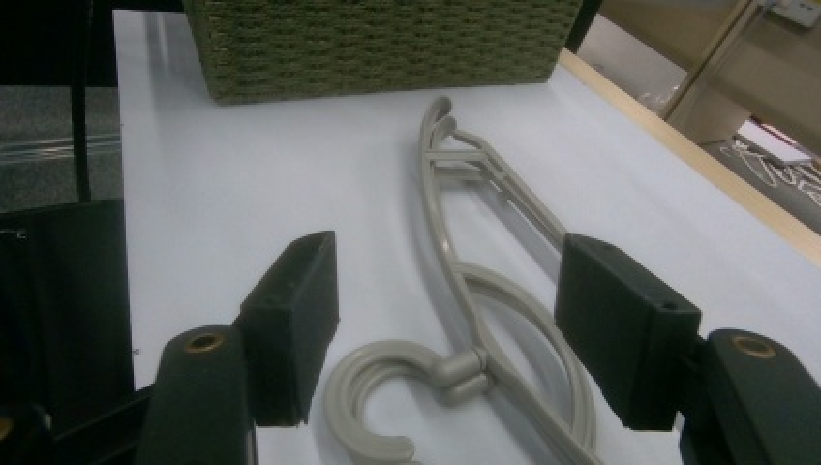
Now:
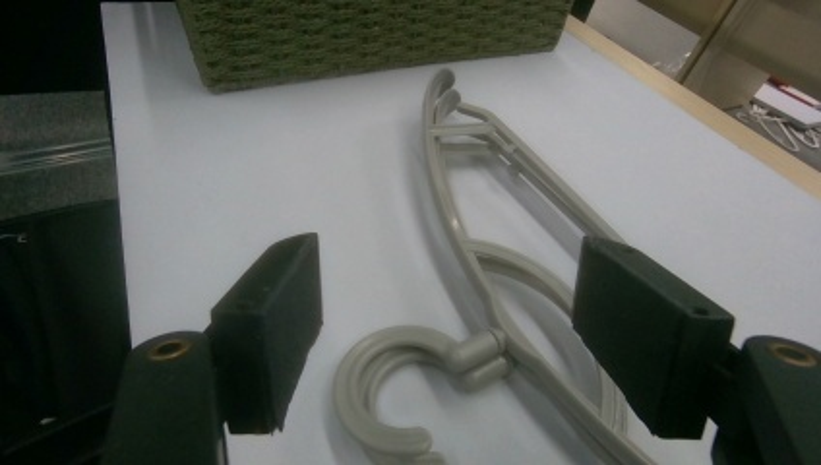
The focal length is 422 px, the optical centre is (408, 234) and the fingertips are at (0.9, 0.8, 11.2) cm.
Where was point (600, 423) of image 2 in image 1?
[570, 440]
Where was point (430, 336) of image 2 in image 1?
[417, 351]
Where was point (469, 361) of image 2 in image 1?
[453, 376]
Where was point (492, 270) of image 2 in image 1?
[478, 291]
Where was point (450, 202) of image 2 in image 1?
[441, 224]
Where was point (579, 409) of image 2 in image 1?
[552, 427]
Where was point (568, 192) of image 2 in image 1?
[552, 220]
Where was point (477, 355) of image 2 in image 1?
[460, 371]
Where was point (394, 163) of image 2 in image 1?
[390, 183]
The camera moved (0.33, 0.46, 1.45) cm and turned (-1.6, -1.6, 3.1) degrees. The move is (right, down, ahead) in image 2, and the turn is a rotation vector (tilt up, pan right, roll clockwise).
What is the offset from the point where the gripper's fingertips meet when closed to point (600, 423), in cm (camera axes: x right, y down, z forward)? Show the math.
Same point in image 1: (570, 440)
Lens distortion: small
Without the rotation = (570, 440) rotated by (1.6, 1.6, -3.1) degrees = (592, 419)
Disparity in x = 592 - 600 = -8 px, too small to triangulate
Depth ~ 18.3 cm
Right of the camera = (x - centre x) * depth / focal length = (600 - 408) * 18.3 / 422 = 8.3 cm
Down from the camera = (y - centre y) * depth / focal length = (423 - 234) * 18.3 / 422 = 8.2 cm
Offset = (right, down, depth) - fingertips = (8.3, 8.2, 18.3) - (0.9, 0.8, 11.2) = (7.4, 7.4, 7.1) cm
Would closing now pinch that exact spot? no
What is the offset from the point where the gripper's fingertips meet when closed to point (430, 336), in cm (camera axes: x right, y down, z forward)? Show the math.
Same point in image 1: (417, 351)
Lens distortion: small
Without the rotation = (417, 351) rotated by (1.6, 1.6, -3.1) degrees = (435, 338)
Disparity in x = 435 - 430 = 5 px, too small to triangulate
Depth ~ 20.9 cm
Right of the camera = (x - centre x) * depth / focal length = (430 - 408) * 20.9 / 422 = 1.1 cm
Down from the camera = (y - centre y) * depth / focal length = (336 - 234) * 20.9 / 422 = 5.1 cm
Offset = (right, down, depth) - fingertips = (1.1, 5.1, 20.9) - (0.9, 0.8, 11.2) = (0.2, 4.3, 9.7) cm
Would closing now pinch that exact spot? no
